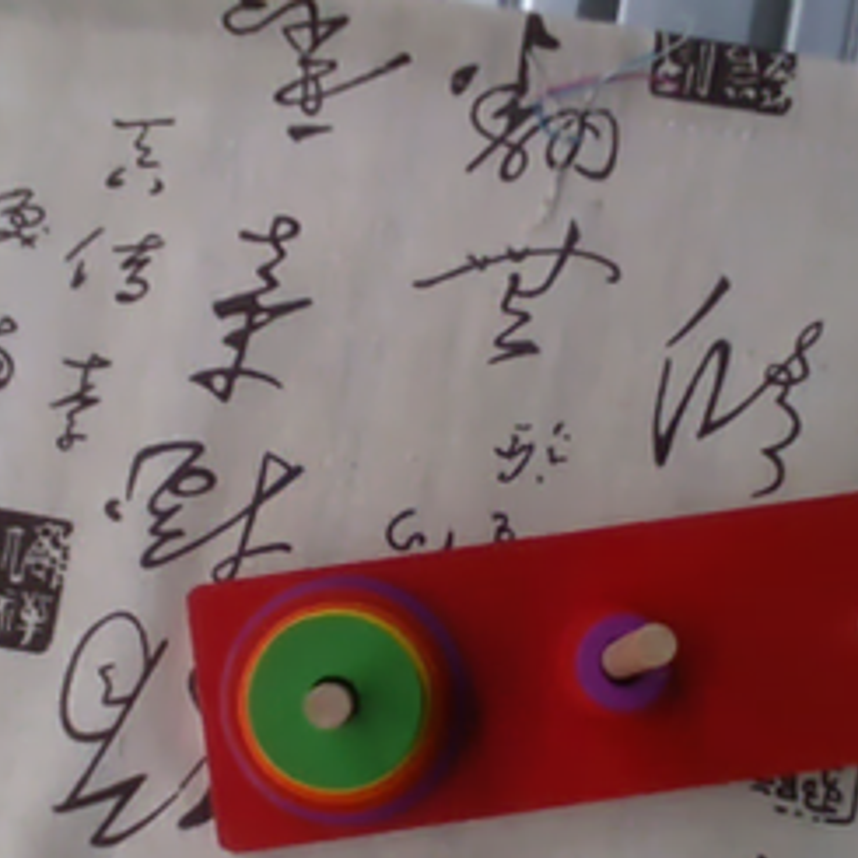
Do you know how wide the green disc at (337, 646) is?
35 mm.
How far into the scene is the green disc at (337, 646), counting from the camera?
309 mm.
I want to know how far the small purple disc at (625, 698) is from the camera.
328 mm.
